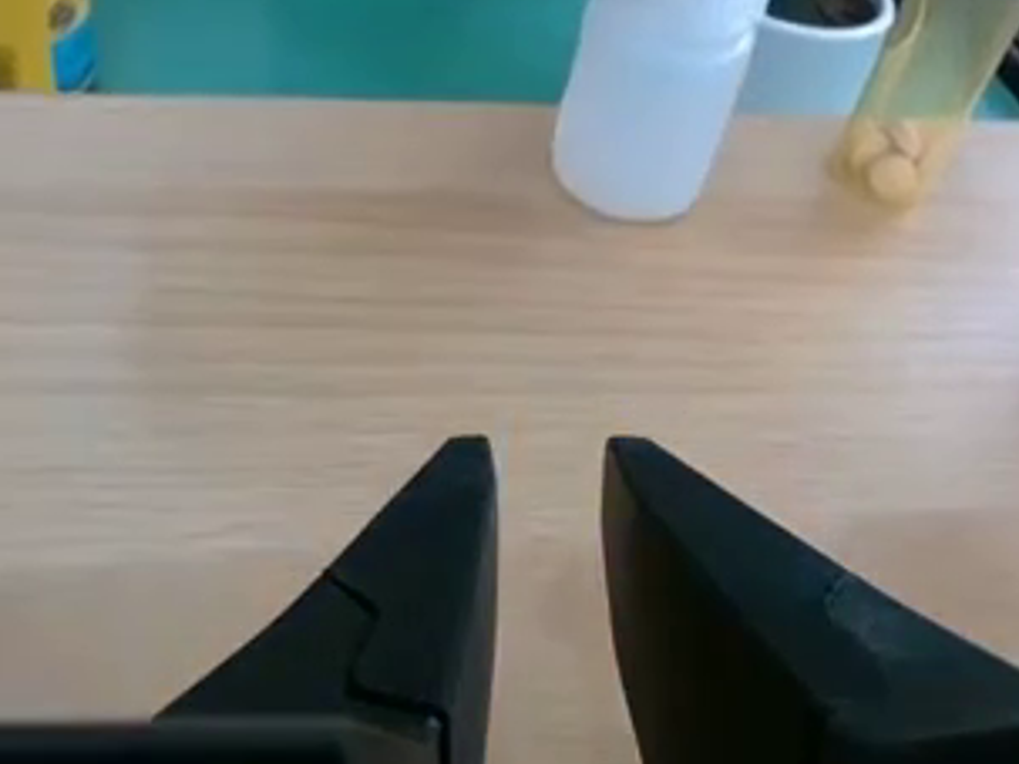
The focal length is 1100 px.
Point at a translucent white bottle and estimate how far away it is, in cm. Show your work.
Location: (644, 99)
Endpoints: (581, 32), (743, 75)
Size in pixels = √((743 − 581)² + (75 − 32)²) = 168 px
Actual size ≈ 3.3 cm
Distance = focal length × actual size ÷ size in pixels = 1100 × 3.3 ÷ 168 = 21.6 cm
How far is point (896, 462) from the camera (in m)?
0.189
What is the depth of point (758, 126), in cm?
26.0
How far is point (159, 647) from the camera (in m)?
0.145
